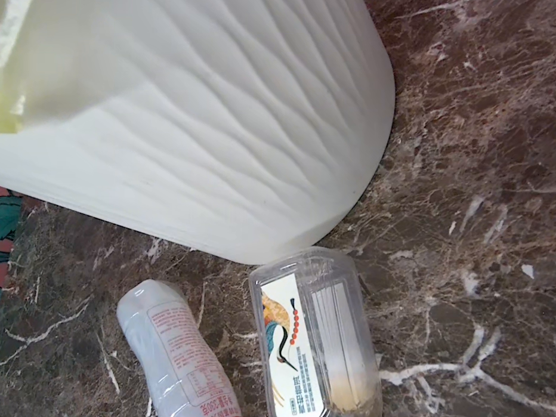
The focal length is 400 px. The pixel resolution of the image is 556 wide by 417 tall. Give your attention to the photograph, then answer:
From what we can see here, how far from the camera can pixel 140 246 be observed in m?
0.454

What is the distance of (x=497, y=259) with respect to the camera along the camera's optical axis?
225mm

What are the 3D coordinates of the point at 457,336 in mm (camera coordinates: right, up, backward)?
(105, -70, -222)

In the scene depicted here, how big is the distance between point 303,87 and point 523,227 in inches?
5.65

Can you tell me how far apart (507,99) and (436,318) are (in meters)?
0.136

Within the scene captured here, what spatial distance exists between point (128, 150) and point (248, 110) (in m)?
0.059

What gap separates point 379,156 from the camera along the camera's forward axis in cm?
29.5

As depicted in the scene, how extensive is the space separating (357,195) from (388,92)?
2.85 inches

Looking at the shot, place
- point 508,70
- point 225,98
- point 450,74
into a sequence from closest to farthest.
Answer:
1. point 225,98
2. point 508,70
3. point 450,74

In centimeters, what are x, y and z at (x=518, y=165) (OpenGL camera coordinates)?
(14.3, 2.3, -23.7)

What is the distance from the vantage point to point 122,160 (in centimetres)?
19.1

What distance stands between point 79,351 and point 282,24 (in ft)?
1.378

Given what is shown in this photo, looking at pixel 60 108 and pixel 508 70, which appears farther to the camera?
pixel 508 70

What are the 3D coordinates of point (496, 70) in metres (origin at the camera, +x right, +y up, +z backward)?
(0.143, 0.082, -0.268)

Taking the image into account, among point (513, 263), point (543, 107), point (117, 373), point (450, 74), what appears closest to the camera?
point (513, 263)

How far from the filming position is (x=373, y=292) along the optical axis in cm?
26.4

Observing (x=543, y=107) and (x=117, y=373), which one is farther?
(x=117, y=373)

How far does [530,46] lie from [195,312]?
1.029ft

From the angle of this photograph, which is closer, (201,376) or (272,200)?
(272,200)

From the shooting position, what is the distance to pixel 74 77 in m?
0.156

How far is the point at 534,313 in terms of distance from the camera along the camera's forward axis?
7.98 inches

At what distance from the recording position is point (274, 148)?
0.226 metres

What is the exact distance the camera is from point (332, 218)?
0.955ft
